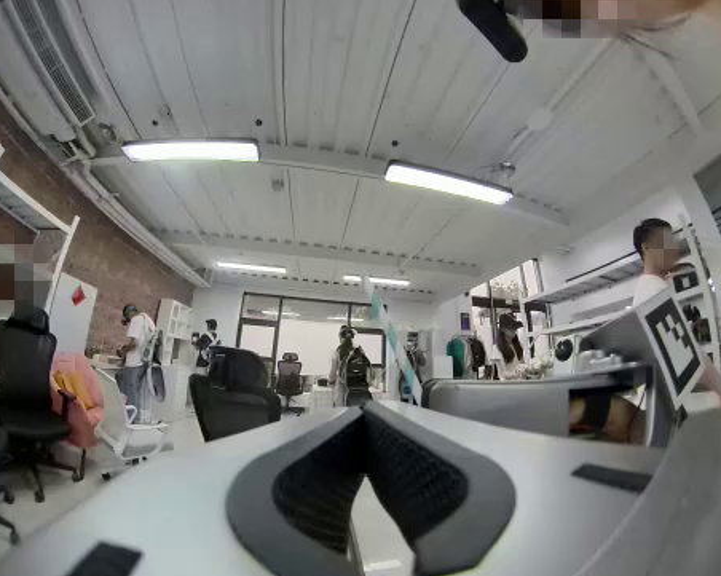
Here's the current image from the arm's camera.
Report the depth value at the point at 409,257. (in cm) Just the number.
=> 412
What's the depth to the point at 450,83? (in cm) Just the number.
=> 134
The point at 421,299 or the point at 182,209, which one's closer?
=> point at 182,209
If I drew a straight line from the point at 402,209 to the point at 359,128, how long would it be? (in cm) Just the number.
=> 127
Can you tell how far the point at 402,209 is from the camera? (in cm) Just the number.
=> 286
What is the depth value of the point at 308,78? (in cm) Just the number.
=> 134
